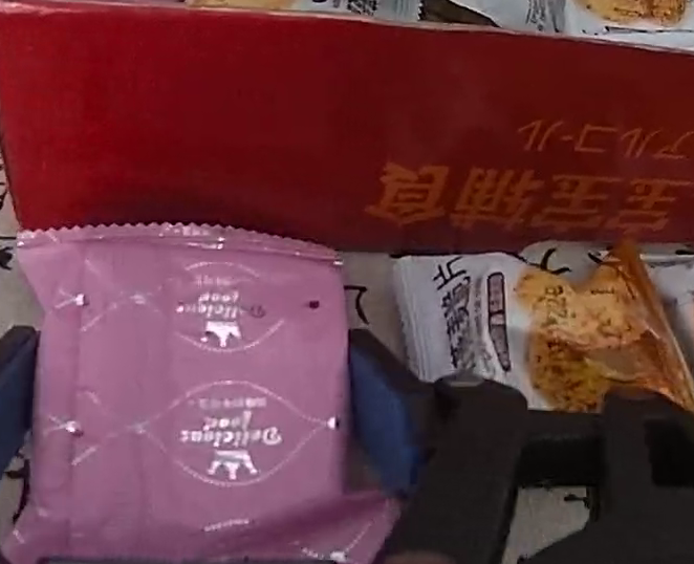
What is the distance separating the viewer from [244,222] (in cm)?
18.8

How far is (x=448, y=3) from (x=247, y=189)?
8.5 cm

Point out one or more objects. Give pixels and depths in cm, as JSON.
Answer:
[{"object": "pink packet", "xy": [189, 378], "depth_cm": 13.1}, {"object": "box", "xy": [411, 128], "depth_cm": 16.8}]

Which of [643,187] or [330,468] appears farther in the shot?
[643,187]

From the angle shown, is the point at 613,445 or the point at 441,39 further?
the point at 441,39

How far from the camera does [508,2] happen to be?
0.221 m

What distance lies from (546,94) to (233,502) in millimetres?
105

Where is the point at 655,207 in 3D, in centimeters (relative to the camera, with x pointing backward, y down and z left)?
(-19.8, -1.7, -8.3)

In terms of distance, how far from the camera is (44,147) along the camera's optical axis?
0.537 feet

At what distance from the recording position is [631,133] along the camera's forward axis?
0.176m

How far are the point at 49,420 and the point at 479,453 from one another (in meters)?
0.072

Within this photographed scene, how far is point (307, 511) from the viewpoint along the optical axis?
0.414 ft

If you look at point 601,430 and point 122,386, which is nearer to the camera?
point 601,430

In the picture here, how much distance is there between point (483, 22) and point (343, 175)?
0.075 metres

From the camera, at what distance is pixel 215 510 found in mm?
123

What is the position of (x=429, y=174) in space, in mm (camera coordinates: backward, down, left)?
(-180, -24, -19)

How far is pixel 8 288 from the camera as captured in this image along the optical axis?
6.90 inches

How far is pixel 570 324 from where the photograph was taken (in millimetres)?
154
